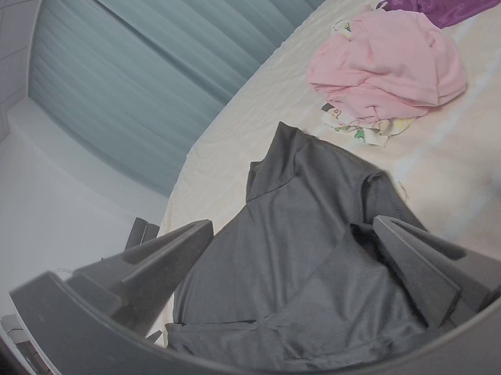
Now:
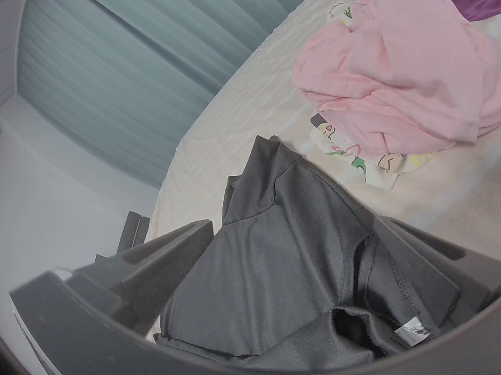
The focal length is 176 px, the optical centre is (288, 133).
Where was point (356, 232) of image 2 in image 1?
[360, 175]
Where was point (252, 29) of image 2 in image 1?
[261, 43]
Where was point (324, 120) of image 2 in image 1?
[332, 106]
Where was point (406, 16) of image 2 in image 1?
[384, 28]
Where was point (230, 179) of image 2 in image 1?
[252, 164]
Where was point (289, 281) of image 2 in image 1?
[310, 230]
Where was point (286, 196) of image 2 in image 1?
[305, 164]
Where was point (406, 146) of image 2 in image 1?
[390, 112]
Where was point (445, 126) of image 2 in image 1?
[412, 93]
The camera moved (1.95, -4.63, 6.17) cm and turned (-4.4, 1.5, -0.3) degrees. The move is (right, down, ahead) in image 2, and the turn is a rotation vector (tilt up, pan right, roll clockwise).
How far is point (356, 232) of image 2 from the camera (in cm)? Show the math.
In image 1: (360, 175)
Lens distortion: too large to triangulate
Estimated depth ≈ 12.4 cm
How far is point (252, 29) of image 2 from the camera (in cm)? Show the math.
In image 1: (261, 43)
Lens distortion: too large to triangulate
Estimated depth ≈ 119.3 cm
